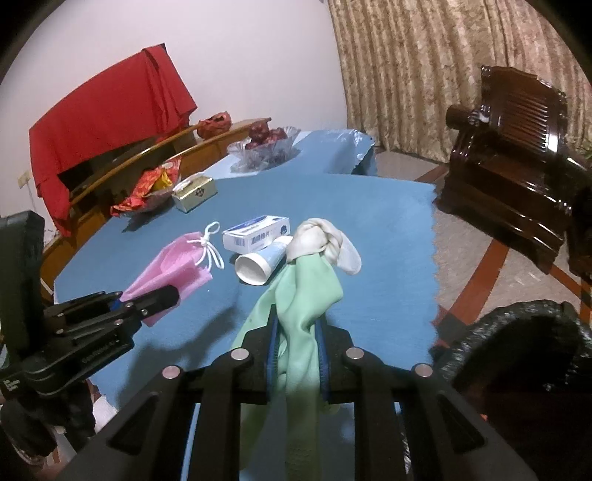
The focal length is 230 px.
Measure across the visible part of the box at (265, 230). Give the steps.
Actual size ~ 11.4 cm
Opposite edges: (224, 246), (289, 221)
Size in the image = sqrt((289 - 224)**2 + (246 - 221)**2) = 70 px
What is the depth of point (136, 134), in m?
1.02
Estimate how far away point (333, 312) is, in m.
0.26
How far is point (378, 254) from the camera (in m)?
0.31
